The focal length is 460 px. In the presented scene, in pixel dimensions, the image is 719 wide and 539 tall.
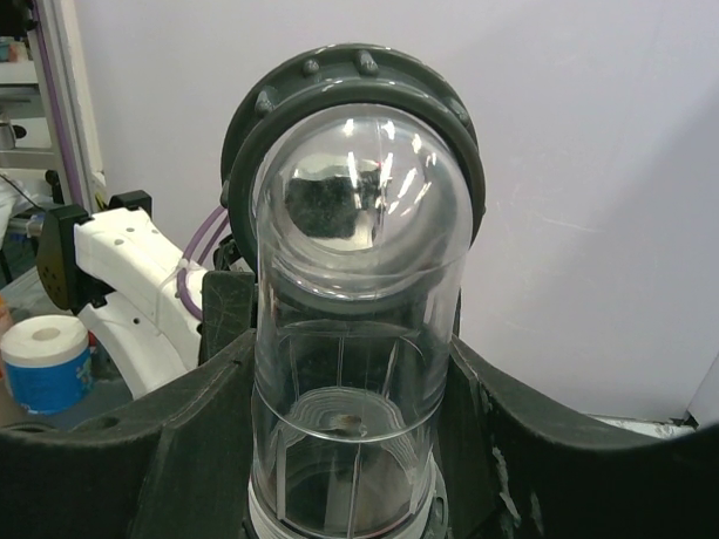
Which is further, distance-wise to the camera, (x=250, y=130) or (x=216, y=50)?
(x=216, y=50)

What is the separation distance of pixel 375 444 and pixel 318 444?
13mm

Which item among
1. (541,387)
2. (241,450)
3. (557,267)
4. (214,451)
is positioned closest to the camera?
(214,451)

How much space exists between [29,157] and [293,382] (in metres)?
0.83

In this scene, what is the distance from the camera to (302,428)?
0.10 m

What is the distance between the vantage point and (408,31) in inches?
23.02

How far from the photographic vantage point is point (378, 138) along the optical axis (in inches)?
3.71

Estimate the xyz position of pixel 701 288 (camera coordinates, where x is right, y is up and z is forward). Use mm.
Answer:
(549, -31, 737)

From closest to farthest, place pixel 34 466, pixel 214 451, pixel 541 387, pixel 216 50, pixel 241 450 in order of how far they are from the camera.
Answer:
pixel 34 466 → pixel 214 451 → pixel 241 450 → pixel 216 50 → pixel 541 387

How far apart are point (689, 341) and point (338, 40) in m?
0.75

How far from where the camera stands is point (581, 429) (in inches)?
2.76

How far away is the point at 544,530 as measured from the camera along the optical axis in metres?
0.06

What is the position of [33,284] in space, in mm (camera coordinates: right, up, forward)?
(-683, -31, 945)

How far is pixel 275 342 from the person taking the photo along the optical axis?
0.10 metres

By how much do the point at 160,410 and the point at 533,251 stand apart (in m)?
0.71

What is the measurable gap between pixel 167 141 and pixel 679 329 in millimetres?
868

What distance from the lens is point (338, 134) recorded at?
0.312ft

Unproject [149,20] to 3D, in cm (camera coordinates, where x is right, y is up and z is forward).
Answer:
(-26.5, 31.4, 57.8)

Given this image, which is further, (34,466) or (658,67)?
(658,67)

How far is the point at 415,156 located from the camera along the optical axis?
0.309ft

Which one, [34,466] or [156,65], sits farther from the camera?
[156,65]

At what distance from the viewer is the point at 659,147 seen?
64.0 cm

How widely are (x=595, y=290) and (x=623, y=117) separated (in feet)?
0.88
